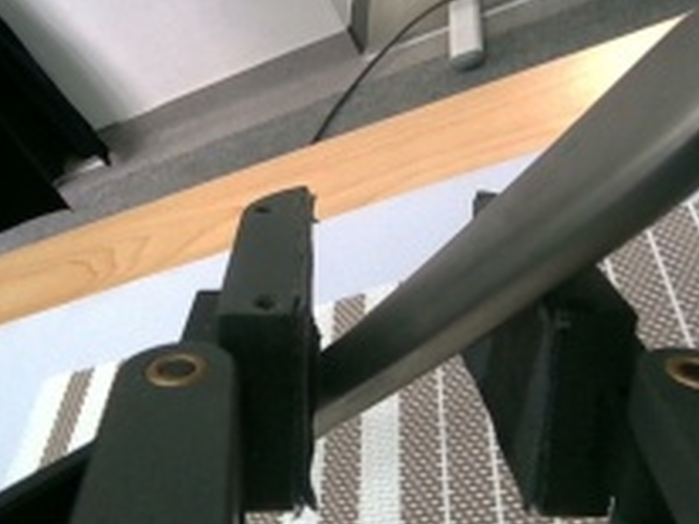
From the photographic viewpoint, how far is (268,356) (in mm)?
81

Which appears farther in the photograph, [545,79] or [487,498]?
[545,79]

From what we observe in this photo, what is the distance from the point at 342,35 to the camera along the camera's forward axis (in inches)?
67.63

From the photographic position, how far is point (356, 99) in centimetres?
161.9

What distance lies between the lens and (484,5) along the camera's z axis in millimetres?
1637

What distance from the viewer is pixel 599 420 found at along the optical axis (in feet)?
0.273

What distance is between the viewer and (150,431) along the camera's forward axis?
64 millimetres

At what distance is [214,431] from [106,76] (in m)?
1.969

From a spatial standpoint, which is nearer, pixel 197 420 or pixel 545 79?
pixel 197 420

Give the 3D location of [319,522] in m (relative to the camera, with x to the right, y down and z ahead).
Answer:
(-0.008, 0.067, 0.193)

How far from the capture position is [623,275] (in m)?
0.203

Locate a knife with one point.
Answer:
(579,214)

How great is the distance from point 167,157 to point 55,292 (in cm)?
155.1

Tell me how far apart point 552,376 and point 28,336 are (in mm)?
288

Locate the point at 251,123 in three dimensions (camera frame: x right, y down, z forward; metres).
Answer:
(-0.241, -0.341, 1.775)

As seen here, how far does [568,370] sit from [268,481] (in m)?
0.036

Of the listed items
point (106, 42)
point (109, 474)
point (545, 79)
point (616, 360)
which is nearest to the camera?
point (109, 474)

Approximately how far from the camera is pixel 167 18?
1.721m
